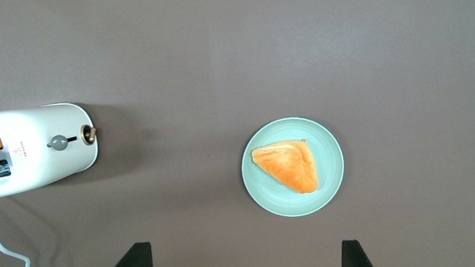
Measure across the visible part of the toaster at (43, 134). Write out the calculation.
Physical size ≈ 12.5 cm
Edge pixels: (39, 107), (51, 182)
Size in pixels = √((51 − 39)² + (182 − 107)²) = 76 px
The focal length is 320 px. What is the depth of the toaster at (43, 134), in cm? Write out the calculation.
Distance = focal length × physical size ÷ size in pixels = 320 × 12.5 ÷ 76 = 52.6 cm
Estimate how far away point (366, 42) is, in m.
0.622
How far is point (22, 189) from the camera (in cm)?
49.0
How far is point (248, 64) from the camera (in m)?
0.624
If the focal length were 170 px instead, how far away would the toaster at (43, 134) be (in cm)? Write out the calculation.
Distance = focal length × physical size ÷ size in pixels = 170 × 12.5 ÷ 76 = 28.0 cm
